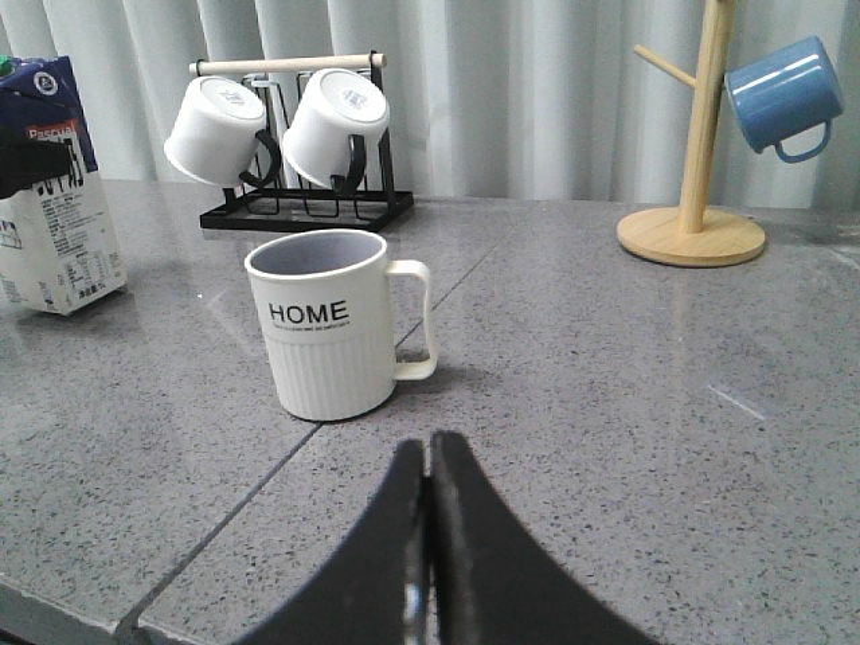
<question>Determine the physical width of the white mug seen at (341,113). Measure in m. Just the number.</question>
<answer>0.084</answer>
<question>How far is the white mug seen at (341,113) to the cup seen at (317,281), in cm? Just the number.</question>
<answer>31.3</answer>
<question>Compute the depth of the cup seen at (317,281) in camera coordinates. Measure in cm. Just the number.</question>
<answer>35.4</answer>
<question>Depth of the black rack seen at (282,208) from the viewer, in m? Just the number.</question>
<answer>0.803</answer>
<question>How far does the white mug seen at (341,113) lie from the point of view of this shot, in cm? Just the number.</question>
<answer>61.9</answer>
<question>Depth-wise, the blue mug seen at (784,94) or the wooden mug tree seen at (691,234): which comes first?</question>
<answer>blue mug</answer>
